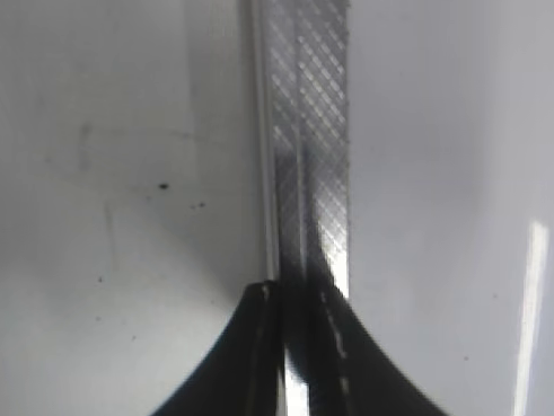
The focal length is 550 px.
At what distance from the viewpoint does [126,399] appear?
13.0 centimetres

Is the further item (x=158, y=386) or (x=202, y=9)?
(x=158, y=386)

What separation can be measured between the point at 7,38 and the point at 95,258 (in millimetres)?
46

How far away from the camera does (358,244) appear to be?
126 mm

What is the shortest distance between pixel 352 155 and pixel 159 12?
0.159 ft

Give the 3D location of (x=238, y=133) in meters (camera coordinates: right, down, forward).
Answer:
(-0.008, -0.015, 0.113)

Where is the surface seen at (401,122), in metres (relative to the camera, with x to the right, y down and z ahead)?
(0.027, -0.018, 0.118)

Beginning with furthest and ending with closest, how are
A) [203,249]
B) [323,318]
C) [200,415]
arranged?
[203,249], [323,318], [200,415]

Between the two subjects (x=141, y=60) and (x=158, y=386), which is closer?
(x=141, y=60)

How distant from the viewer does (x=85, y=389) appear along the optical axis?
128 mm

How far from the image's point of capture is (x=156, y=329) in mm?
126

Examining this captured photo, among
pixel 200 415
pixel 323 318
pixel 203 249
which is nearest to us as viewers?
pixel 200 415

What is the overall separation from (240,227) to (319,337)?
35 mm

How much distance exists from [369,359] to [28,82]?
0.079 meters

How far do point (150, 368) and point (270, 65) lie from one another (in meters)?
0.073

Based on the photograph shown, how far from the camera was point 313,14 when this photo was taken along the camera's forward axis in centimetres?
10.4

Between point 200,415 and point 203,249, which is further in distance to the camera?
point 203,249

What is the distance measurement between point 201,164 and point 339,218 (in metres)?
0.031

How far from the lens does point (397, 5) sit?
0.360 feet

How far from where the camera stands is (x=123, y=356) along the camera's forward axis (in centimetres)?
12.7

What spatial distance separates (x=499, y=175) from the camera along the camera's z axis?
0.127 m

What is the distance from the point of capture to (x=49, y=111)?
0.106 meters

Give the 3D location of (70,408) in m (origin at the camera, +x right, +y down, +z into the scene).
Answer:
(-0.047, 0.045, 0.128)
